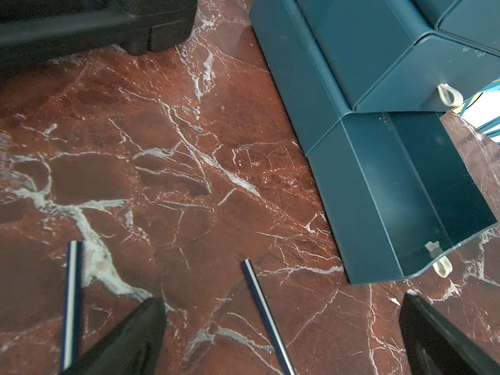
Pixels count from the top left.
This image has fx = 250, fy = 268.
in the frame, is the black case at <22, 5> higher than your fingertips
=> Yes
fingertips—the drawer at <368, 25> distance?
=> 0.181 m
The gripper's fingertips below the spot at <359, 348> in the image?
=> No
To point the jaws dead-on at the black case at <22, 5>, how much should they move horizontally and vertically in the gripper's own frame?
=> Left by 0.177 m, then up by 0.103 m
